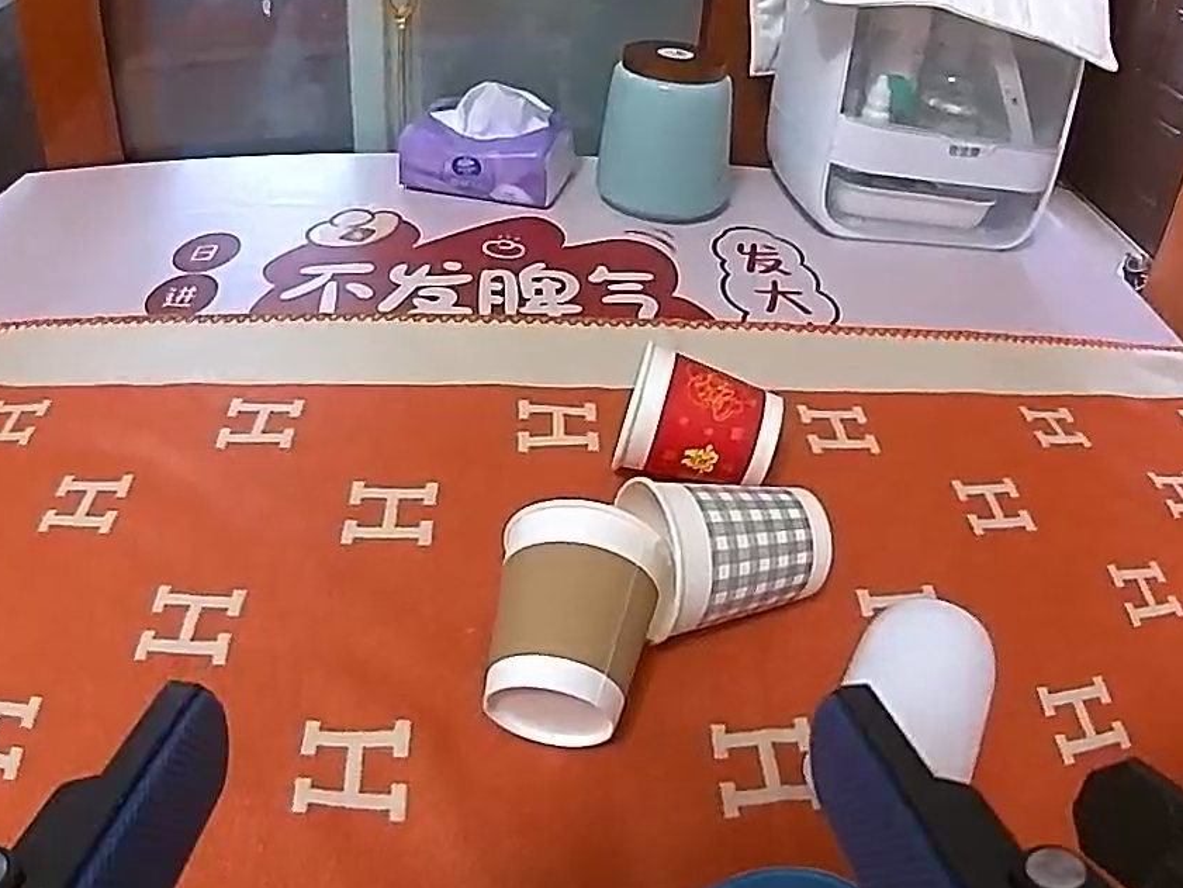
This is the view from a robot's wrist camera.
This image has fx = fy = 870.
Operator: Tracing a straight line with your finger from the red cup at (696, 424) toward the purple tissue pack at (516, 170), do you move left or right?
Robot: left
Operator: Would a hand coming straight in from the left edge of the frame pass the purple tissue pack's horizontal position before reaching the red cup at (696, 424)'s?
Robot: yes
